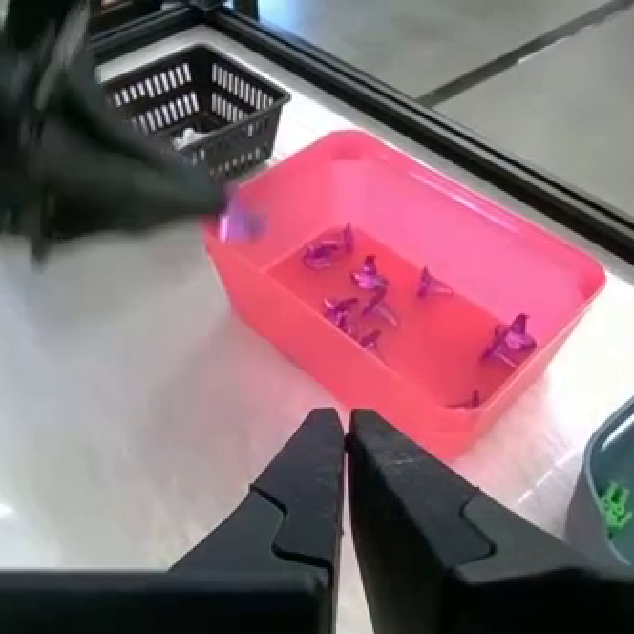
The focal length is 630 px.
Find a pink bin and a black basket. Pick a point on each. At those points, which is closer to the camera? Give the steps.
Pink bin: at (424, 222), depth ≈ 37.2 cm
Black basket: at (191, 92), depth ≈ 49.1 cm
Depths: 37.2 < 49.1
Closer: pink bin
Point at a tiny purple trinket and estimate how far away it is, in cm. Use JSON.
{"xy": [434, 287], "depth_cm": 37.9}
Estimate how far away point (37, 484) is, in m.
0.311
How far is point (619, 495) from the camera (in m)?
0.286
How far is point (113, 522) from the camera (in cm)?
29.7
